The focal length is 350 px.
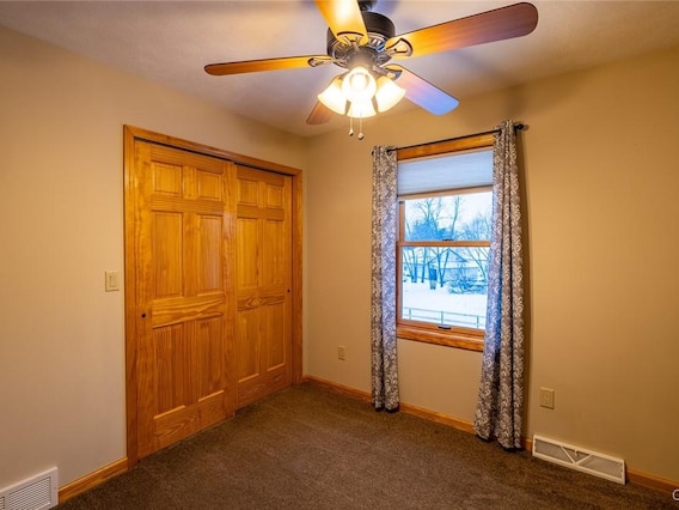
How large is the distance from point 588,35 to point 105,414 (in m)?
3.47

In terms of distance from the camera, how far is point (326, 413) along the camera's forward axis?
2968mm

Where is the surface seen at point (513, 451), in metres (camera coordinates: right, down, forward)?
(1.17, 1.33, 2.40)

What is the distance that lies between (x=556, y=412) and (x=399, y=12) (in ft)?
8.30

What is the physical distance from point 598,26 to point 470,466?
2.57 metres

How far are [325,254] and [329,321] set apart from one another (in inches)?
25.8

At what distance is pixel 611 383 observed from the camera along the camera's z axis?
2167mm

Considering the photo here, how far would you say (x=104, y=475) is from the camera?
213 cm

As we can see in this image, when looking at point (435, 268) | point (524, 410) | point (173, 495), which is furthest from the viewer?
point (435, 268)

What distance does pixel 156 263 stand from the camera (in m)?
2.42

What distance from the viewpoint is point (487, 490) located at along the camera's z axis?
2034 mm

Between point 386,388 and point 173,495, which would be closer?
point 173,495

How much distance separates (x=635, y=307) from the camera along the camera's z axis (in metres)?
2.10

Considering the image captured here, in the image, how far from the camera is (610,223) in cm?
216

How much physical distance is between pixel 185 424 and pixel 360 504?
55.5 inches

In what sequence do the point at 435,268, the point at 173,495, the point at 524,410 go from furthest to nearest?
1. the point at 435,268
2. the point at 524,410
3. the point at 173,495

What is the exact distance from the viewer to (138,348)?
231 cm

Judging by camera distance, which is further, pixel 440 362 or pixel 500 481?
pixel 440 362

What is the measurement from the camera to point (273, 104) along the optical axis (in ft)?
8.98

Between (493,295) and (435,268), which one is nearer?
(493,295)

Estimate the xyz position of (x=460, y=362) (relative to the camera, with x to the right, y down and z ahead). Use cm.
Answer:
(93, 82, 273)

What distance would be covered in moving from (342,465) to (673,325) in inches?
82.9

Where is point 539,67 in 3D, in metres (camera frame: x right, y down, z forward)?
(1.25, -1.16, 2.21)
